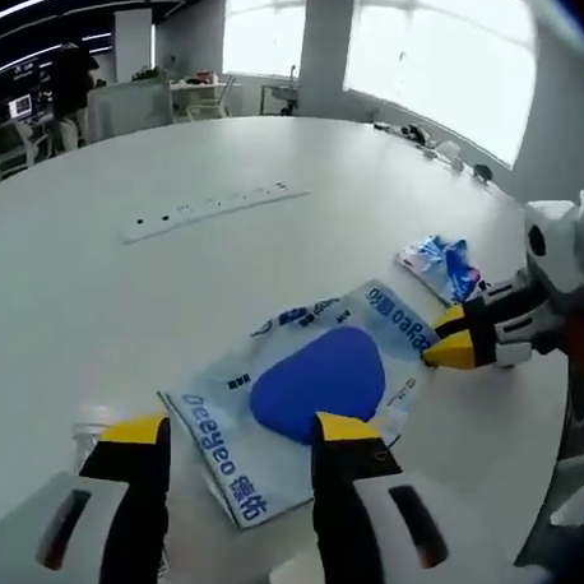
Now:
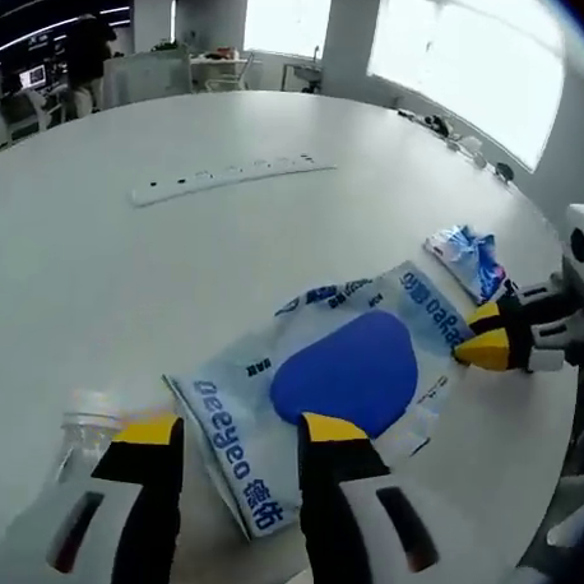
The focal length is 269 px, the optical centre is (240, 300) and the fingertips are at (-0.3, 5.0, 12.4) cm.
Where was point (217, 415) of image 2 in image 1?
[204, 422]
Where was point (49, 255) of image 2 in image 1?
[46, 290]
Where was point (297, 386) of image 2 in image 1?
[274, 396]
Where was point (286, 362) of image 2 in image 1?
[262, 376]
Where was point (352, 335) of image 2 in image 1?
[322, 349]
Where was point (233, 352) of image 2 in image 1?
[216, 370]
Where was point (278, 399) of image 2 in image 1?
[257, 408]
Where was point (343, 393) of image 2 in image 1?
[316, 400]
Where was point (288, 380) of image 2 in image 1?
[266, 391]
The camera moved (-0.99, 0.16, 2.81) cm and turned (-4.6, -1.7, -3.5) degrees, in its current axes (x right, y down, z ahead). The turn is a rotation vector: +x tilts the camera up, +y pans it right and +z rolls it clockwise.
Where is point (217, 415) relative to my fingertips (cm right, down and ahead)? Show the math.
Same point in image 1: (204, 422)
Lens distortion: too large to triangulate
Depth by eye ~ 12.7 cm
Right of the camera ~ -1.2 cm
Down from the camera ~ 5.9 cm
Offset = (right, down, depth) - fingertips = (-1.2, 5.9, 12.7) - (-0.3, 5.0, 12.4) = (-0.9, 0.9, 0.3) cm
If I closed now, would that point be between the fingertips? yes
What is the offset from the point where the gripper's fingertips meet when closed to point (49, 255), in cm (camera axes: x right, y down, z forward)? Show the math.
Same point in image 1: (46, 290)
Lens distortion: too large to triangulate
Depth by eye ~ 21.3 cm
Right of the camera ~ -18.9 cm
Down from the camera ~ -4.4 cm
Offset = (right, down, depth) - fingertips = (-18.9, -4.4, 21.3) - (-0.3, 5.0, 12.4) = (-18.6, -9.4, 8.9) cm
If I closed now, would that point be between the fingertips? no
